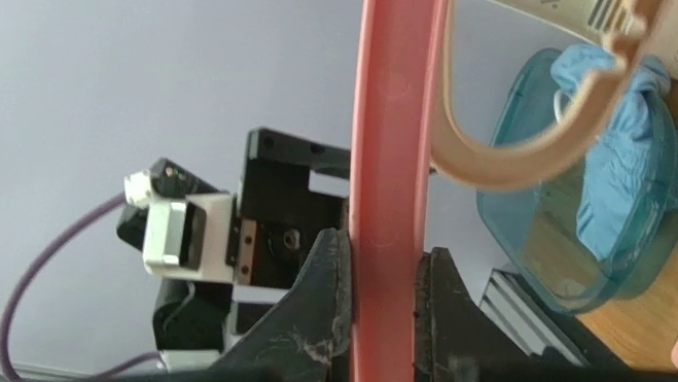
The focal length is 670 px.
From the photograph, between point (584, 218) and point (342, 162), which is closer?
point (342, 162)

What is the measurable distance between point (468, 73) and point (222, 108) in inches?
13.40

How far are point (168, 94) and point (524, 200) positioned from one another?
50.7cm

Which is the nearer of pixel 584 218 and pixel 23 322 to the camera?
pixel 584 218

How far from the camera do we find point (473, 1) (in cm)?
88.0

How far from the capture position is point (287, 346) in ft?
0.277

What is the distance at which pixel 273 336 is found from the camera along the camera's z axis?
0.088m

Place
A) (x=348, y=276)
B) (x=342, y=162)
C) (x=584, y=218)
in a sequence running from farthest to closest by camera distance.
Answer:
(x=584, y=218) → (x=342, y=162) → (x=348, y=276)

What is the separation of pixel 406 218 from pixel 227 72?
0.782 m

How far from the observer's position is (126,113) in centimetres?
87.0

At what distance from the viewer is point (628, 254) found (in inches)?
23.86

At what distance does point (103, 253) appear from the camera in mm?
913

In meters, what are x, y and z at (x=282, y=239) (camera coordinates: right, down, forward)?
(-0.039, 0.034, 0.479)

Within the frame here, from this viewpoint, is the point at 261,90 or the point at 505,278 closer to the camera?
the point at 261,90

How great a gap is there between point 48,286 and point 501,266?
64.1 centimetres

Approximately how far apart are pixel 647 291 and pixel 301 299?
0.667 m

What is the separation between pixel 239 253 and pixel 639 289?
0.441 metres

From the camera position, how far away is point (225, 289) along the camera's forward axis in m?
0.519

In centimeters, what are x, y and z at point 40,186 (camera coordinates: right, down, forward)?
(-37.9, -0.6, 88.5)

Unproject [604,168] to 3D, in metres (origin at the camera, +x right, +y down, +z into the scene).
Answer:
(0.305, -0.026, 0.736)

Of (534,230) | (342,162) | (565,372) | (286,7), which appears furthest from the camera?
(534,230)

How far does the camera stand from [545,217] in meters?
0.897

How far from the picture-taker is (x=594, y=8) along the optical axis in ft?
2.806
